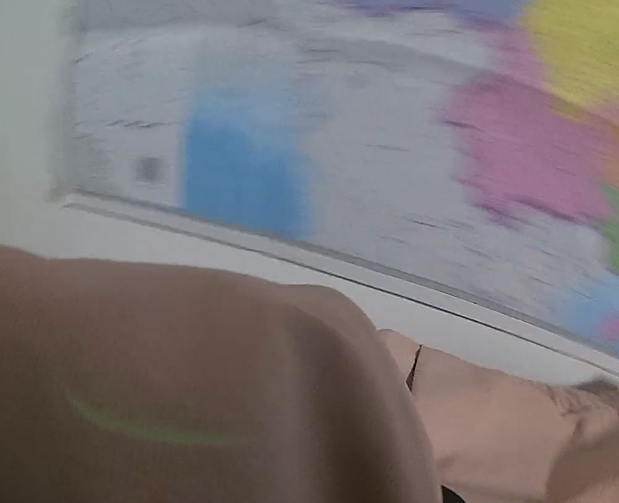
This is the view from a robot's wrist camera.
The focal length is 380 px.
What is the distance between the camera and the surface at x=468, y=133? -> 201 millimeters
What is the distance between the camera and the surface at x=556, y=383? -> 244 millimeters
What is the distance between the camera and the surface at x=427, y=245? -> 238 millimeters
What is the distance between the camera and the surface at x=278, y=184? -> 253 millimeters
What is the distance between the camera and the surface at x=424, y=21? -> 181 millimeters
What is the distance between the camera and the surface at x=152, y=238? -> 306 millimeters
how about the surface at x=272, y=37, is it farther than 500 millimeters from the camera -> No
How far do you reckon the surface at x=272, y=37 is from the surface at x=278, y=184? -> 100 millimeters
